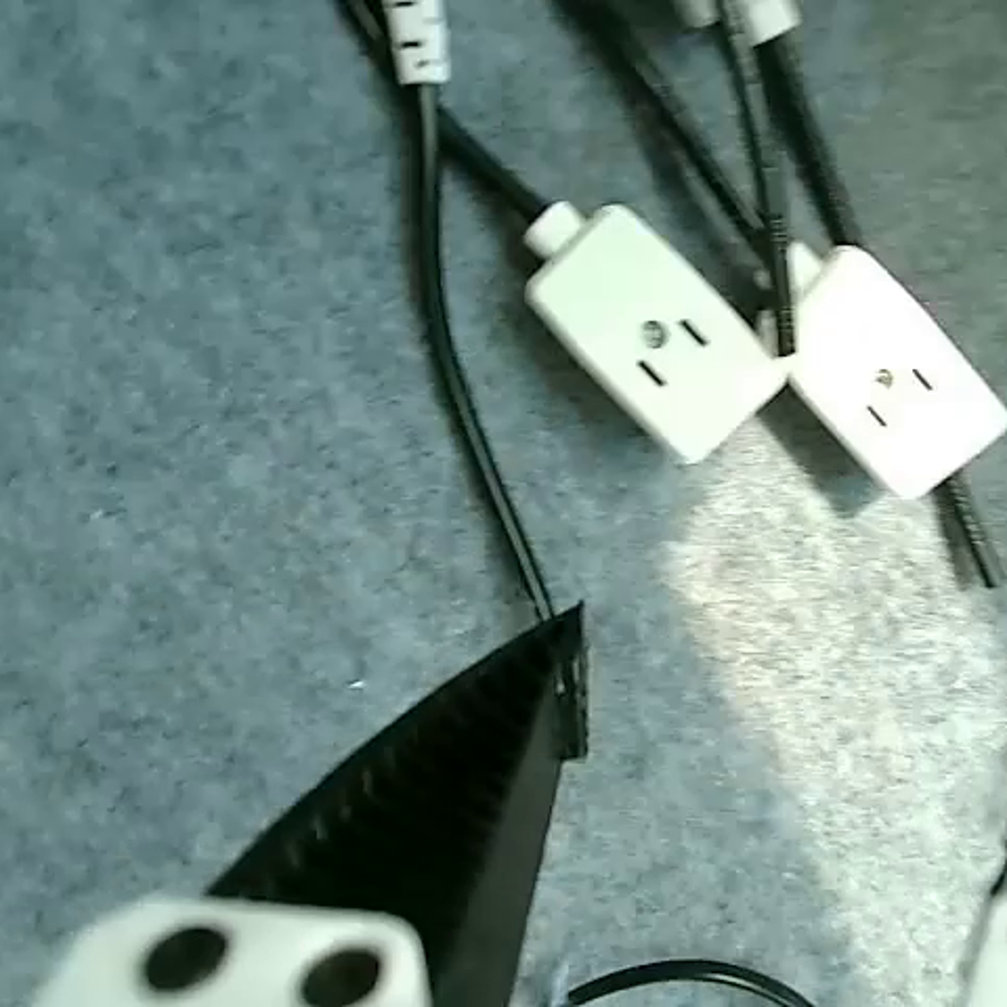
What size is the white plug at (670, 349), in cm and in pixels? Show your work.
Actual span ≈ 5.9 cm
Edges: (539, 218), (742, 421)
Apparent span = √((742 - 539)² + (421 - 218)²) = 287 px
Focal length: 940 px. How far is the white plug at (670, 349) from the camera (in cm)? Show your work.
Distance = focal length × actual span / apparent span = 940 × 5.9 / 287 = 19.3 cm
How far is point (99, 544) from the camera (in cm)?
21.6
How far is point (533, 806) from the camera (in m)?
0.108
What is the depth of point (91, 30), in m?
0.188
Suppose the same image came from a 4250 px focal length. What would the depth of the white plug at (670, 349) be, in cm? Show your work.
Distance = focal length × actual span / apparent span = 4250 × 5.9 / 287 = 87.4 cm
